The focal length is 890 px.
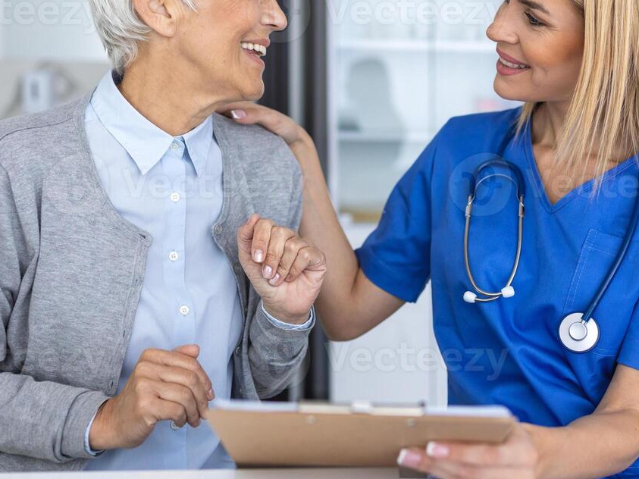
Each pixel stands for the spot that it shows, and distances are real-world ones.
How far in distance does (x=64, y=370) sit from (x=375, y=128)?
2359 millimetres

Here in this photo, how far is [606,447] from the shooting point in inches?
38.6

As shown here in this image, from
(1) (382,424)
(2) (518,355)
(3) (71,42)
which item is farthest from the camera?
(3) (71,42)

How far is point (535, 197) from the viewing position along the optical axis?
4.05 feet

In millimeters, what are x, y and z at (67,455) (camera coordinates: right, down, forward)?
(-306, 262, 1088)

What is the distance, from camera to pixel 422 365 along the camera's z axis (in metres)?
3.18

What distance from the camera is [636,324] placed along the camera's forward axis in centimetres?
111

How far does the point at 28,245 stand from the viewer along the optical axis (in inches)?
46.7

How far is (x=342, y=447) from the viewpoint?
2.59 feet

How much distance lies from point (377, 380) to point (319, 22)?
4.41ft

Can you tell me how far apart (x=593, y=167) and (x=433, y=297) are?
304mm

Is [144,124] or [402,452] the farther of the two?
[144,124]

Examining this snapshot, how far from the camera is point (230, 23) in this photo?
1.25m

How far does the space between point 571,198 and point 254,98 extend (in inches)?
18.2

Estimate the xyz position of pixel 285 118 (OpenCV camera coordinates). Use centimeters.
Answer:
(-6, -20, 144)

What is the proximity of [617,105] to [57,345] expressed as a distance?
0.82 m

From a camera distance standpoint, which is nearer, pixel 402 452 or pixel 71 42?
pixel 402 452

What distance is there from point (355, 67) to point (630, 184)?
228 centimetres

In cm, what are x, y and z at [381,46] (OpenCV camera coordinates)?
(24, -74, 337)

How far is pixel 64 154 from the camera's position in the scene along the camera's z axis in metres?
1.20

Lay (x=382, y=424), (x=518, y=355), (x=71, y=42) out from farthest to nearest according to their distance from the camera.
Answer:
(x=71, y=42) → (x=518, y=355) → (x=382, y=424)

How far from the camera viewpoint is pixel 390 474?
86 centimetres

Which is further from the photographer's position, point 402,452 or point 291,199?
point 291,199
